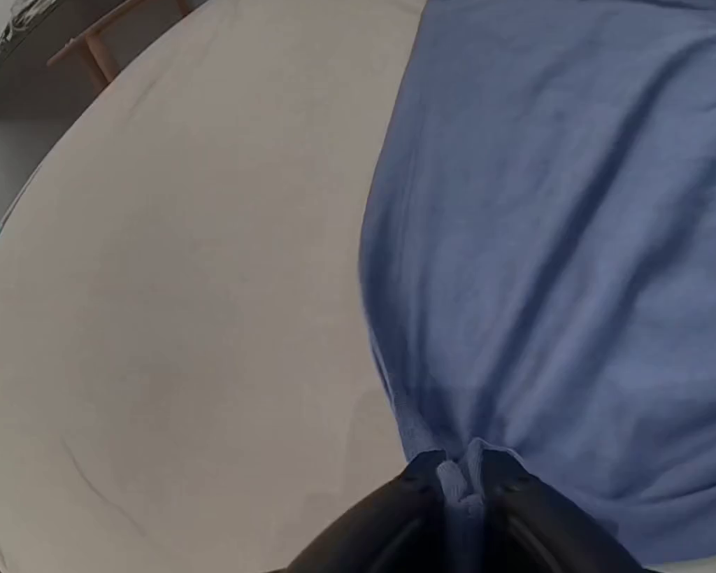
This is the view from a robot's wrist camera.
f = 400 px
The distance between the lens and the spot at (172, 450) is 6.2 inches.
Of the spot at (200, 535) and the spot at (145, 462), the camera is farther from the spot at (145, 462).
Of the spot at (247, 210) and the spot at (706, 383), the camera is farther from the spot at (247, 210).
